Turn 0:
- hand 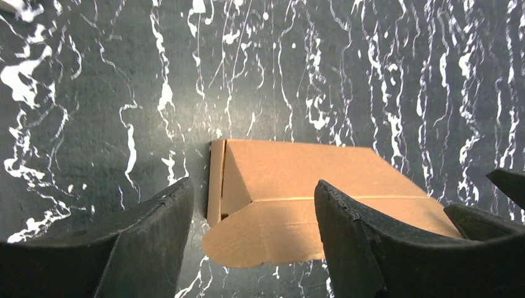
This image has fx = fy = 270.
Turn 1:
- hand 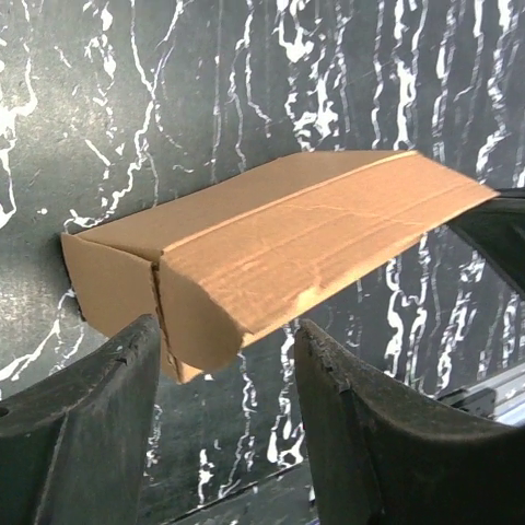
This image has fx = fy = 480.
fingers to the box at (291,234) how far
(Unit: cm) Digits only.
6.2
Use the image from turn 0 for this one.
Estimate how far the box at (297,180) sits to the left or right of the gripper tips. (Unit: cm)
3.5 right
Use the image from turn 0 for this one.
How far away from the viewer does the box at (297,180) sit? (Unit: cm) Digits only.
21.6
